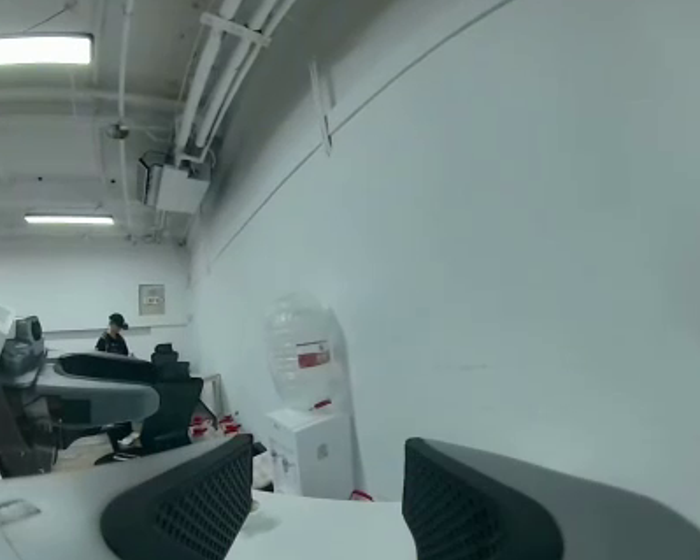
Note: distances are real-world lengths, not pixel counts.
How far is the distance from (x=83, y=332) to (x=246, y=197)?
3.855 metres

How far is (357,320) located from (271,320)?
1.178ft

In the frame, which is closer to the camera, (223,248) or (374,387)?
(374,387)

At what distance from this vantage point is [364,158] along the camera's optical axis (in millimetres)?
1049

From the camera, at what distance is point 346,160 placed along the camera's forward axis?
3.713 ft

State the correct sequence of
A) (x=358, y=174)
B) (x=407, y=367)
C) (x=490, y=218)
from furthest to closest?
1. (x=358, y=174)
2. (x=407, y=367)
3. (x=490, y=218)

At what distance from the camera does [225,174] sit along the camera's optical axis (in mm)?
2626

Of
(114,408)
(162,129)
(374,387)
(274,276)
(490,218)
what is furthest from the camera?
(162,129)

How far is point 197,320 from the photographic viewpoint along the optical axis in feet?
12.096

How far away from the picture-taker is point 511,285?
628mm

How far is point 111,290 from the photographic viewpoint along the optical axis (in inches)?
136.99

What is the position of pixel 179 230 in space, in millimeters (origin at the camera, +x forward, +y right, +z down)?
(4054, -2898, -906)

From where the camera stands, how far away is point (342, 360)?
109.7 cm

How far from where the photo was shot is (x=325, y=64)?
1298mm

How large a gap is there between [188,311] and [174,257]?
3.417ft

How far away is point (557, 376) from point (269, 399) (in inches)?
66.30

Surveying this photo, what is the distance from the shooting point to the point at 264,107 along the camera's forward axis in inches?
75.69

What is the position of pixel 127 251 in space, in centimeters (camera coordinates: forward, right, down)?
(374.5, -383.6, -58.5)

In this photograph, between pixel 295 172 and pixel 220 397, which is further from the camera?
pixel 220 397

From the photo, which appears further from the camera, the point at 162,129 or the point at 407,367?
the point at 162,129

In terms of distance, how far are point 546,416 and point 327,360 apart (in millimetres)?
789

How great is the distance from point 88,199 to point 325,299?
155.42 inches

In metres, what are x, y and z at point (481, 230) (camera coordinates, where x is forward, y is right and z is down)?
(0.695, 0.358, -0.138)
